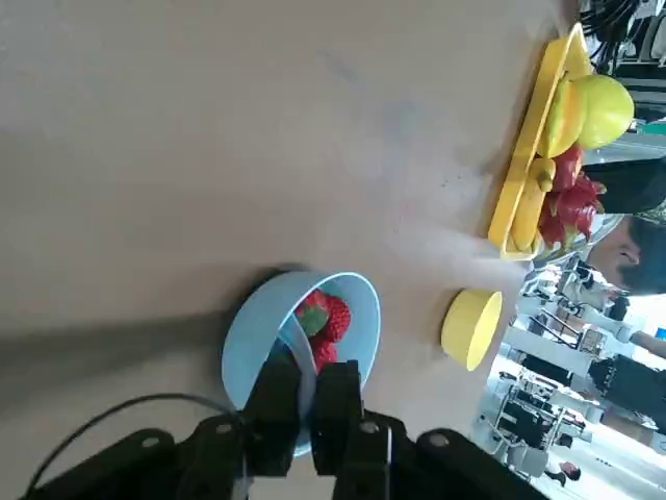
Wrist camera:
Question: What is the distance between the camera and the red strawberries seen at column 330, row 318? Answer in a sentence.
Answer: The red strawberries seen at column 330, row 318 appears at a camera distance of 26.7 centimeters.

Question: I need to know if point column 13, row 368 is closer than 27 centimeters to the camera. (Y/N)
Answer: Y.

Question: I want to know how far point column 408, row 134 is from the camera. Answer in a sentence.
Answer: Looking through the camera, point column 408, row 134 is about 34.0 centimeters away.

